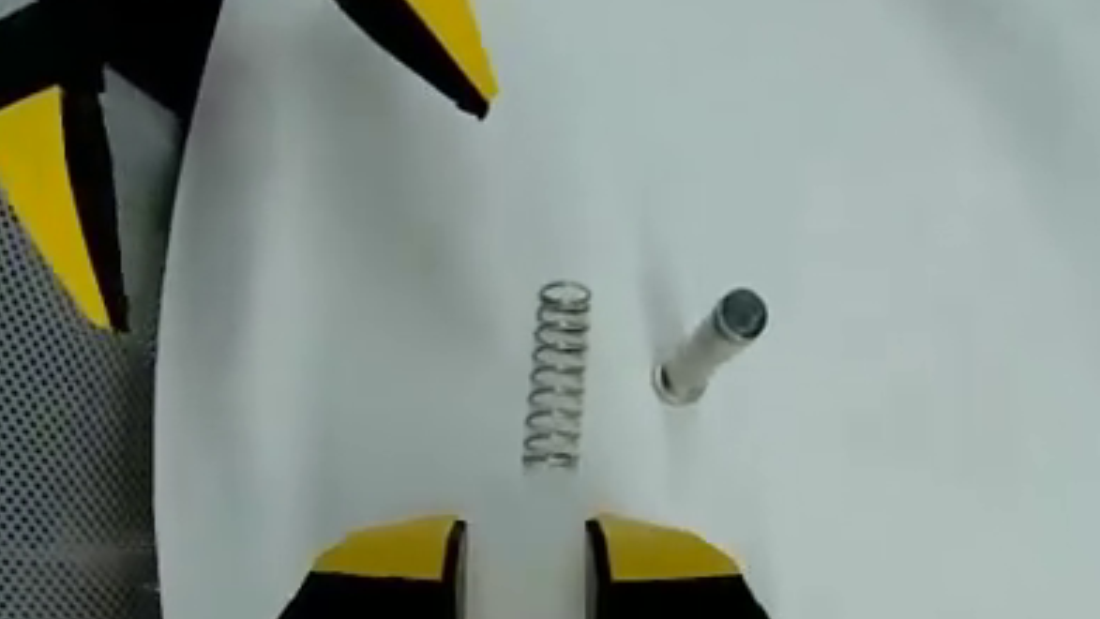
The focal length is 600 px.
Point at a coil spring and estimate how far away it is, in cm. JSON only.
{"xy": [566, 302], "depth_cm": 18.3}
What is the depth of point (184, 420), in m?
0.171
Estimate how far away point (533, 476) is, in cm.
16.1
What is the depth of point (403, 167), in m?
0.207
